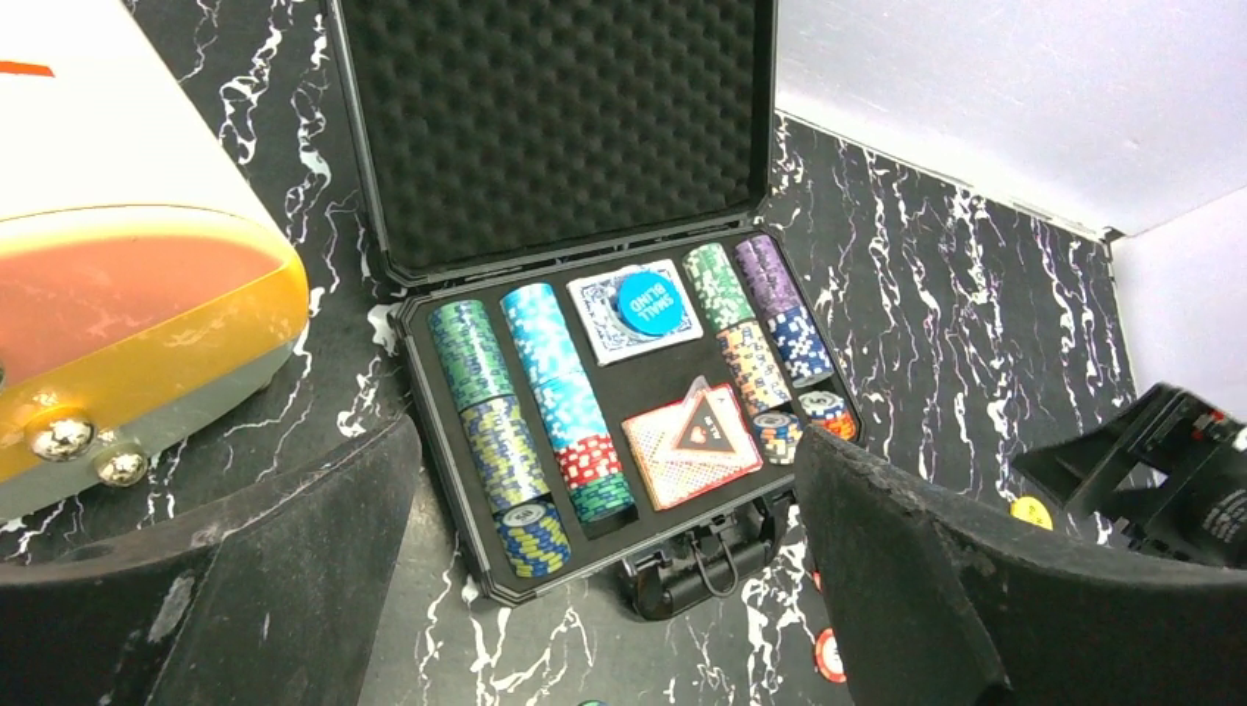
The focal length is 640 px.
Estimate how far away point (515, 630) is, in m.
0.424
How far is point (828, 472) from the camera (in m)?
0.126
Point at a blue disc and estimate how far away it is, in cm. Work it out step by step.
Position in the image: (652, 308)
Edges: (618, 303), (683, 303)
Apparent size = 683 - 618 = 65 px
Physical size ≈ 4.9 cm
Distance = focal length * physical size / apparent size = 640 * 4.9 / 65 = 48.2 cm
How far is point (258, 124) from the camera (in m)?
0.473
